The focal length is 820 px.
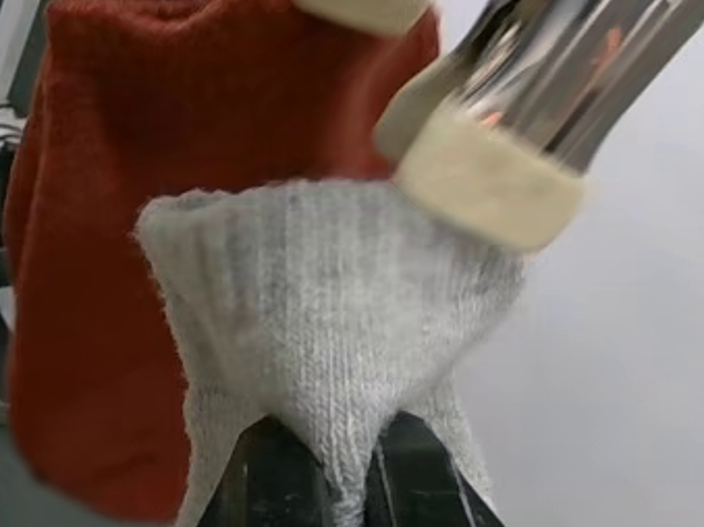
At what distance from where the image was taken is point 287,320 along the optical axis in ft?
0.255

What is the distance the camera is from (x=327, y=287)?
79 millimetres

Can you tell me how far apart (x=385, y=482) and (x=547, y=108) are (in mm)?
41

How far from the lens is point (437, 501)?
0.069 meters

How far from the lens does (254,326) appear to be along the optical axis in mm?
79

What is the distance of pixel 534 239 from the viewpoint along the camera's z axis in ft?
0.284

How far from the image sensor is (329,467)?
7.2 centimetres

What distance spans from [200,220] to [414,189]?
0.071 ft

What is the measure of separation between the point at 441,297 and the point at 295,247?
16mm

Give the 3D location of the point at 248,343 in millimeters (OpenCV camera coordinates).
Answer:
(-10, 8, 79)

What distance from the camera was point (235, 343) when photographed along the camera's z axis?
0.263 feet

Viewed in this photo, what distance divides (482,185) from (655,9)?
0.023 meters

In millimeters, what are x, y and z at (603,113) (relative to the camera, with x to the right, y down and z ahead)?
(25, -15, 87)

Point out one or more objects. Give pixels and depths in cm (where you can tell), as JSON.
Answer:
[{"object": "light grey sock", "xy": [318, 293], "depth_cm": 7.8}, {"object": "rust red sock", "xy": [152, 117]}]

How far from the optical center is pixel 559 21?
0.276ft
